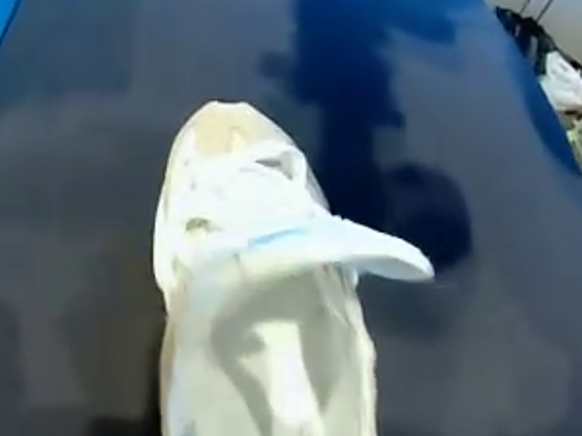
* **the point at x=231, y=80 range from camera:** 33.7 cm
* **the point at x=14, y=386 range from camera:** 19.6 cm
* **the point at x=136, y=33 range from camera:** 35.1 cm
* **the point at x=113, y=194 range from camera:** 26.8 cm
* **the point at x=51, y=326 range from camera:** 21.9 cm
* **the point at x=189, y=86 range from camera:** 32.6 cm
